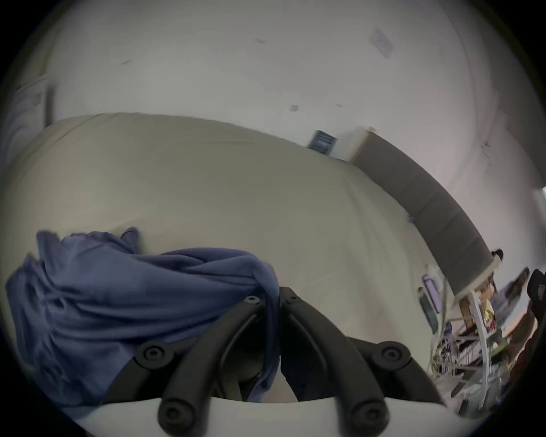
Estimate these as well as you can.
[request] If you stretched a string from point (170, 249) straight to point (234, 245), how long would it be? A rough figure will do. Answer in a sentence.
[reply] The vector from point (170, 249) to point (234, 245) has a length of 4in.
[request] What margin of depth does point (264, 213) have over point (170, 249)? A rough figure will do. Answer in a sentence.
[reply] From the viewpoint, point (264, 213) is farther than point (170, 249) by approximately 5in.
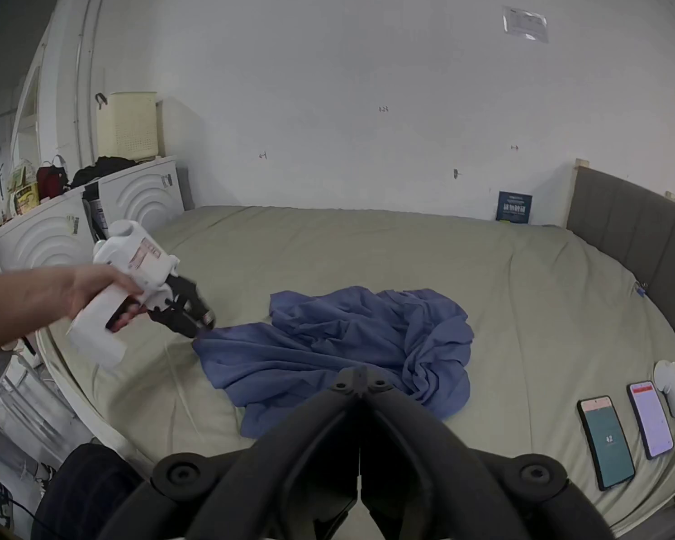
[request] If you stretched a string from point (179, 138) straight to point (436, 333), how long would it be? A rough figure will do. Answer in a sentence.
[reply] The vector from point (179, 138) to point (436, 333) has a length of 73in.
[request] What margin of depth does point (441, 59) have over the crumpled blue cotton shirt located at (338, 347)? A rough figure will do. Answer in a sentence.
[reply] From the viewpoint, point (441, 59) is farther than the crumpled blue cotton shirt located at (338, 347) by approximately 15in.
